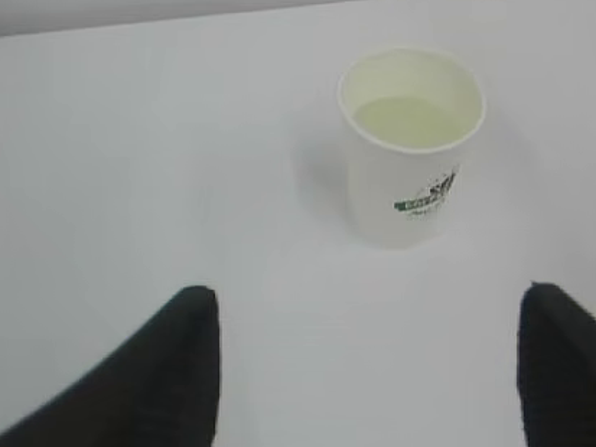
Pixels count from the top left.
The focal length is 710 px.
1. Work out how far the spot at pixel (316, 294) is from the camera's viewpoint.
roughly 0.45m
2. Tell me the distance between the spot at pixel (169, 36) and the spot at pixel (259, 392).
roughly 0.32m
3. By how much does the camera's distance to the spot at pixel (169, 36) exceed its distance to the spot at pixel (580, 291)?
roughly 0.16m
